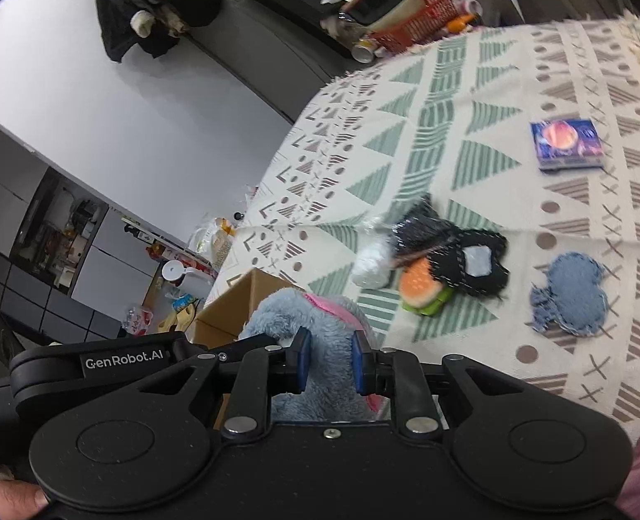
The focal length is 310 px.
Can you see whether the spot at column 284, row 108 or the spot at column 96, row 242 is farther from the camera? spot at column 96, row 242
how much deeper in the frame is the spot at column 80, row 269 than the spot at column 121, row 362
Give it in metres. Leave out the unit. 1.85
What's the range from the camera to the spot at column 176, row 230 (metres)? Leave out the unit. 1.38
Which of these two is further from the camera: the spot at column 433, row 29, the spot at column 355, row 319? spot at column 433, row 29
What's the as-the-crow-flies distance from the spot at column 284, row 108 to the spot at column 355, row 319 (metres)? Leave out the unit. 1.74
